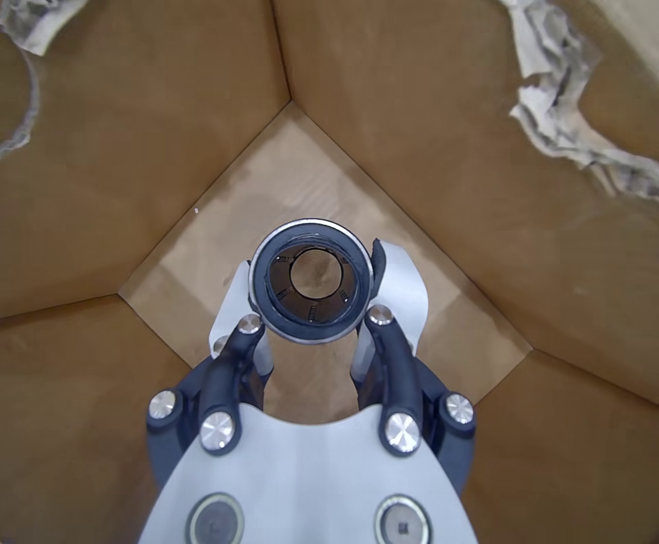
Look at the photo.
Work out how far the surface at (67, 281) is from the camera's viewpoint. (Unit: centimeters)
Close to 14.0 centimeters.

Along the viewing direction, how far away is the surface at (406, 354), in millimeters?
It's roughly 77 millimeters from the lens.

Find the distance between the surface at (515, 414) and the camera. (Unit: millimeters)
Roughly 168 millimeters from the viewpoint.

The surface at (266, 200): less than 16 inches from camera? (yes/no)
Yes.

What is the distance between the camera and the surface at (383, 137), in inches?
Close to 5.2 inches.

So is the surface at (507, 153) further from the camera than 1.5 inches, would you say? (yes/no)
Yes.

